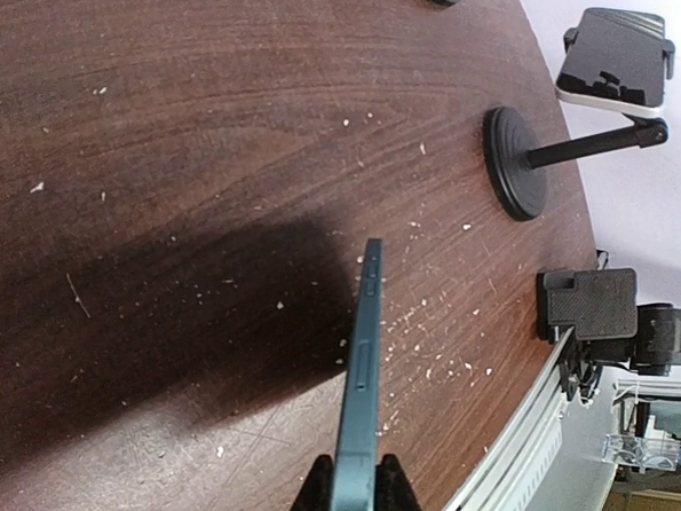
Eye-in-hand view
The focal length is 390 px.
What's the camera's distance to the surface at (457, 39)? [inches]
12.2 in
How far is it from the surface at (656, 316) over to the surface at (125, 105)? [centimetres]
51.6 cm
